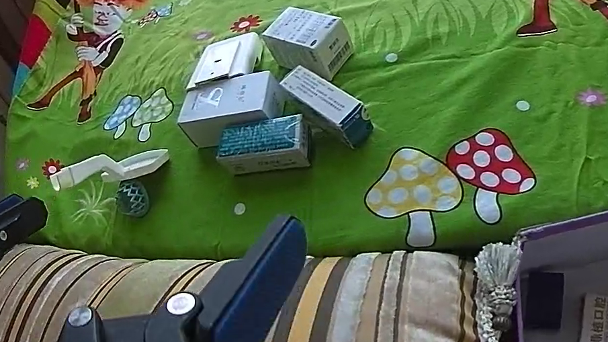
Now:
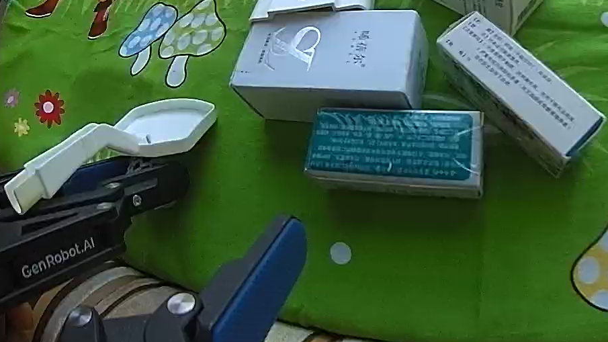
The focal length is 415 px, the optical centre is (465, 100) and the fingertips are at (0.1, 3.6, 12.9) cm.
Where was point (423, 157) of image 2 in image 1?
[272, 139]
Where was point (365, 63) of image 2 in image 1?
[244, 100]
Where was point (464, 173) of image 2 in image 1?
[292, 144]
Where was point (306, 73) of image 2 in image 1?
[215, 110]
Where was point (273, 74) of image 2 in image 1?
[199, 114]
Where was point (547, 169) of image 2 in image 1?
[346, 143]
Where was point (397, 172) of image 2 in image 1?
[259, 149]
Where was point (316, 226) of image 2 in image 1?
[227, 196]
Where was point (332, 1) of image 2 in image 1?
[227, 72]
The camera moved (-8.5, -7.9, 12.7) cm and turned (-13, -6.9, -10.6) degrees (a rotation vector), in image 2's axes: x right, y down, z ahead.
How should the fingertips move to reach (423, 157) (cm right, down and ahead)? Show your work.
Same point in image 1: (272, 139)
Lens distortion: large, but it has little effect on this depth
With the camera's turn undone = (272, 139) rotated by (13, 6.9, 10.6) degrees = (332, 15)
Parallax in y = 15 - 157 = -142 px
Pixels from centre = 15 - 100 = -85 px
Depth = (focal length * move down - pixels from centre * move ahead) / parallax = (415 * (-7.9) - (-85) * 12.7) / (-142) = (-3278.5 - (-1079.5)) / (-142) = -2199 / (-142) = 15.5 cm
Right of the camera = (x - centre x) * depth / focal length = (423 - 465) * 15.5 / 415 = -1.6 cm
Down from the camera = (y - centre y) * depth / focal length = (157 - 100) * 15.5 / 415 = 2.1 cm
From the fingertips = (right, down, depth) - fingertips = (-1.6, 2.1, 15.5) - (0.1, 3.6, 12.9) = (-1.7, -1.5, 2.6) cm
Would closing now pinch that exact spot? no
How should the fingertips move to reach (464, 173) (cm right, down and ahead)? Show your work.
Same point in image 1: (292, 144)
Lens distortion: small
With the camera's turn undone = (292, 144) rotated by (13, 6.9, 10.6) degrees = (350, 23)
Parallax in y = 23 - 173 = -150 px
Pixels from centre = 23 - 100 = -77 px
Depth = (focal length * move down - pixels from centre * move ahead) / parallax = (415 * (-7.9) - (-77) * 12.7) / (-150) = (-3278.5 - (-977.9)) / (-150) = -2300.6 / (-150) = 15.3 cm
Right of the camera = (x - centre x) * depth / focal length = (464 - 465) * 15.3 / 415 = 0.0 cm
Down from the camera = (y - centre y) * depth / focal length = (173 - 100) * 15.3 / 415 = 2.7 cm
From the fingertips = (right, down, depth) - fingertips = (0.0, 2.7, 15.3) - (0.1, 3.6, 12.9) = (-0.1, -0.9, 2.4) cm
Would closing now pinch that exact spot? no
